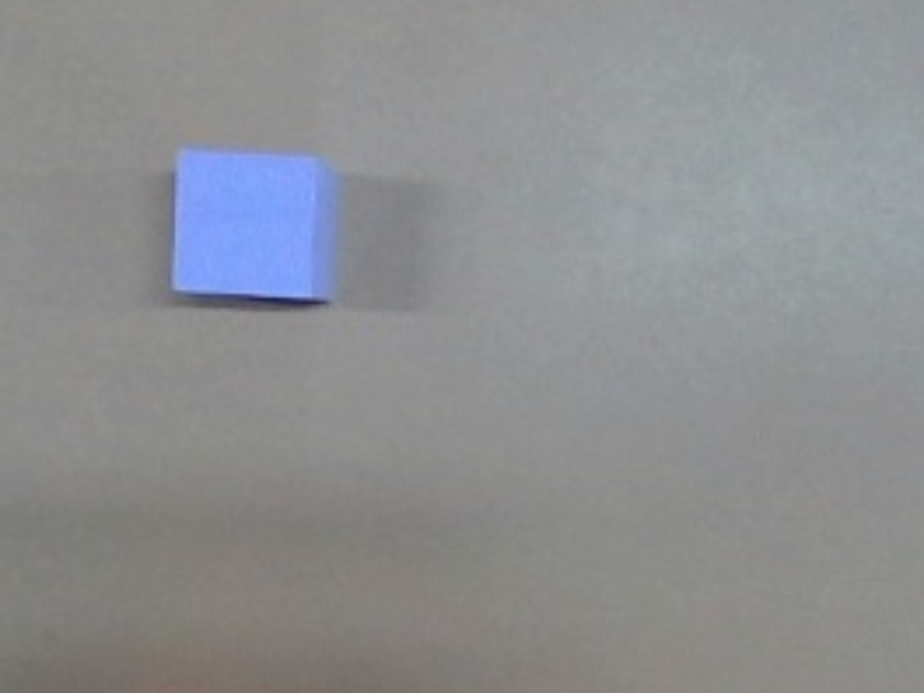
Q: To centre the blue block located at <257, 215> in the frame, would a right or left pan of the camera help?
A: left
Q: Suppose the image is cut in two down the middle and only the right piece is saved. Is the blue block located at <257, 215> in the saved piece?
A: no
